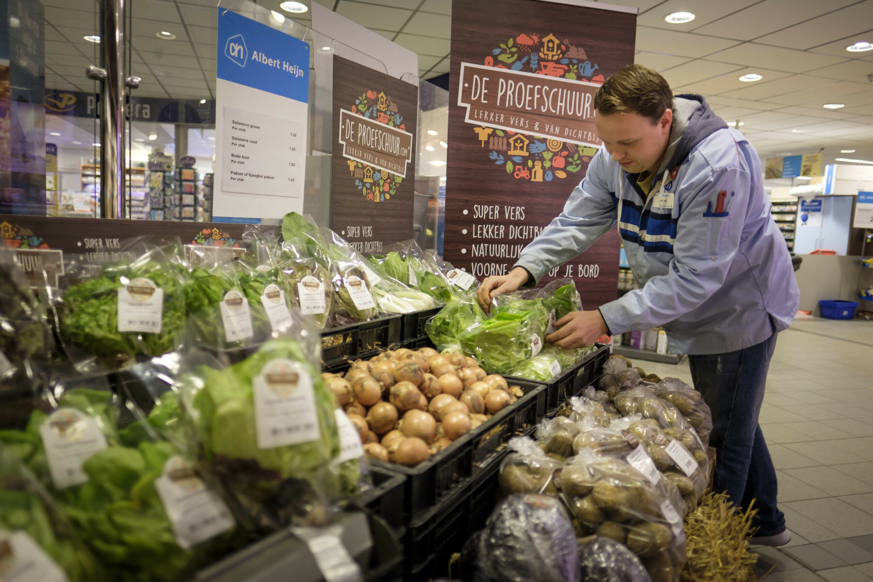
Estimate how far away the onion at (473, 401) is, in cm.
131.1
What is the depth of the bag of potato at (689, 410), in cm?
175.8
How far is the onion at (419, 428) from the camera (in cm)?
113.5
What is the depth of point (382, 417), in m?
1.171
